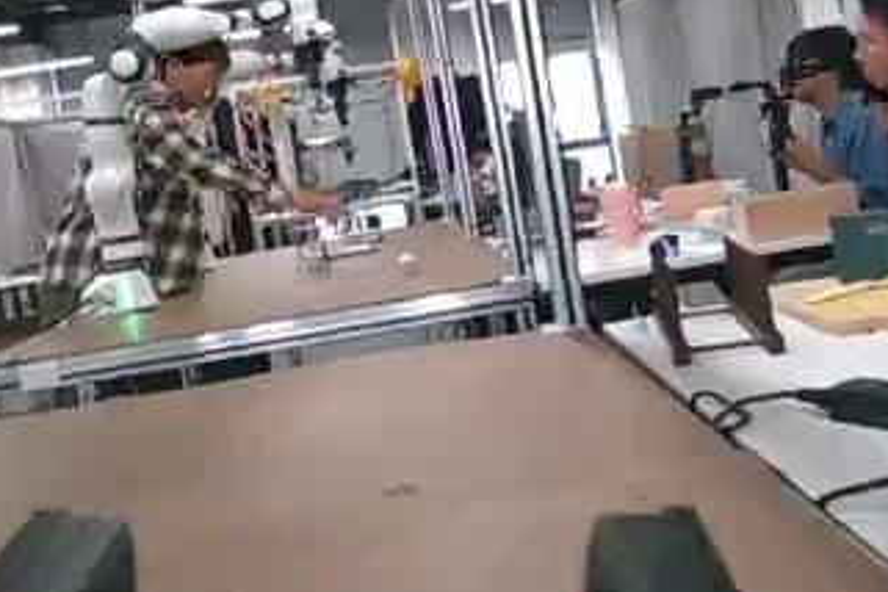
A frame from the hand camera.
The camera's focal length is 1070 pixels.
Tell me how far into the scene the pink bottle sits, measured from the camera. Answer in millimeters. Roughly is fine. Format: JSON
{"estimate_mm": 2819}
